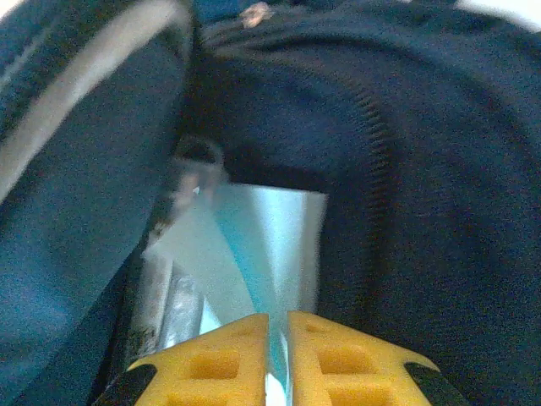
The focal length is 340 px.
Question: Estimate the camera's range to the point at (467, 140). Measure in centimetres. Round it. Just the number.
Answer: 10

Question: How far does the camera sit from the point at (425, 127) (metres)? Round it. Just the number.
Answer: 0.10

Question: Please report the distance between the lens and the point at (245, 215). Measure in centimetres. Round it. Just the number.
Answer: 13

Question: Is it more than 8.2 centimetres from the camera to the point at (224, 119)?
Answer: Yes.

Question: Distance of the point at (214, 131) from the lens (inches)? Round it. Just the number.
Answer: 5

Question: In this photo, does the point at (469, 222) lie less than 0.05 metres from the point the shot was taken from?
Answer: No.

